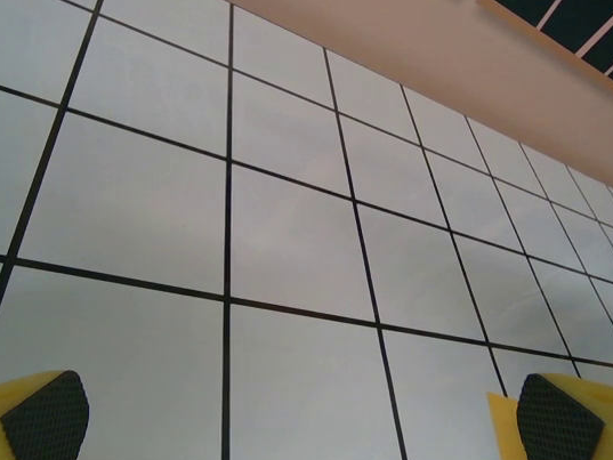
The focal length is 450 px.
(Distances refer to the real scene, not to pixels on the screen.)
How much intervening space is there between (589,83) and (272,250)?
0.49m

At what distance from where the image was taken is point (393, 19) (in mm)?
456

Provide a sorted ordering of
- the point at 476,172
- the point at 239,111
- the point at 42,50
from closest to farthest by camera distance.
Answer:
the point at 42,50 < the point at 239,111 < the point at 476,172

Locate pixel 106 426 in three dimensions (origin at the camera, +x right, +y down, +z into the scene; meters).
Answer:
(-0.079, 0.077, 0.174)

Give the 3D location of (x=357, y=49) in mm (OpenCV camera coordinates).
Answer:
(54, -189, 473)

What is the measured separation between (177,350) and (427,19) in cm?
41.3

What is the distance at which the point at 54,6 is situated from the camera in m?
0.29

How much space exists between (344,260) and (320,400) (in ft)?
0.31

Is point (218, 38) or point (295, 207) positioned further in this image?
point (218, 38)

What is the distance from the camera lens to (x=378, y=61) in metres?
0.49

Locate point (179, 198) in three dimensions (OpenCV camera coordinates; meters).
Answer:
(-0.072, -0.018, 0.255)

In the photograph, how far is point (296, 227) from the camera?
0.954ft

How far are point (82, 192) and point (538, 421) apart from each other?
0.22m

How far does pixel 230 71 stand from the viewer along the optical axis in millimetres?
349

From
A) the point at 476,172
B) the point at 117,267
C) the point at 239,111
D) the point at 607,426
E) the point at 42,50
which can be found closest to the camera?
the point at 607,426

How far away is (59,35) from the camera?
0.909 feet

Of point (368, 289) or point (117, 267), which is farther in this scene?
point (368, 289)

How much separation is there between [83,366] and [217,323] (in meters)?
0.06

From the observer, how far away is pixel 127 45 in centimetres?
30.4

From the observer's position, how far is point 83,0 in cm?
30.7

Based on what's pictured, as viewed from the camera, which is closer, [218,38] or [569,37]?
[218,38]

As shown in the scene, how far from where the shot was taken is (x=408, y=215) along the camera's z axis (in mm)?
365

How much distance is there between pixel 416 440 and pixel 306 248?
0.412 feet
